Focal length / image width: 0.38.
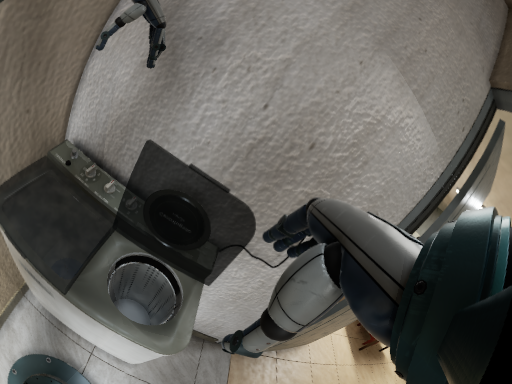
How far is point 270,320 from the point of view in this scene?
83mm

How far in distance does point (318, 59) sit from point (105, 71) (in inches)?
24.26

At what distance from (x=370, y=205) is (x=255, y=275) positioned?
478 millimetres

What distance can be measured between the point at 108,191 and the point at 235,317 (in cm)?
81.7

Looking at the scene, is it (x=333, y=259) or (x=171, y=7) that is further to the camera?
(x=171, y=7)

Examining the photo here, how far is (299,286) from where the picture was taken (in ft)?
0.245

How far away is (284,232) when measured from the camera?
16.3 cm

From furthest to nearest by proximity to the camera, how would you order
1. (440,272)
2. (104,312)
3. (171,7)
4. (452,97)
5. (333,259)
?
(452,97)
(171,7)
(104,312)
(333,259)
(440,272)

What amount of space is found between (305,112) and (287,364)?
5.804 feet

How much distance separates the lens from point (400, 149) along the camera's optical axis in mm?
462

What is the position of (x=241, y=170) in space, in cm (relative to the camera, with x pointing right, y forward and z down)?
(-3.9, 51.9, -5.7)

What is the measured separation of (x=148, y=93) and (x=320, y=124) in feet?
1.533

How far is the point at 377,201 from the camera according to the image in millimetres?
538

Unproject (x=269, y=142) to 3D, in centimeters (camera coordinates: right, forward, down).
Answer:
(3.4, 48.3, -12.5)

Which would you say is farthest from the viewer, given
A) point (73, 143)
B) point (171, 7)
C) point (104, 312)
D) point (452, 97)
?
point (73, 143)

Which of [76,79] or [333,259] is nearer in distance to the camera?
[333,259]

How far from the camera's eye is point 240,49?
38.4cm

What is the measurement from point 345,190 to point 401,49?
46.3cm

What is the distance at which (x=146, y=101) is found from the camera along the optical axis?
44.2 centimetres

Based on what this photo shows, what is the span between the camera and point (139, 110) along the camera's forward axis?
0.452 meters

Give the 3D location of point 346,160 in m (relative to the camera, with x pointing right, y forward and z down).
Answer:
(0.247, 0.490, -0.086)

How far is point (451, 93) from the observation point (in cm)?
35.5
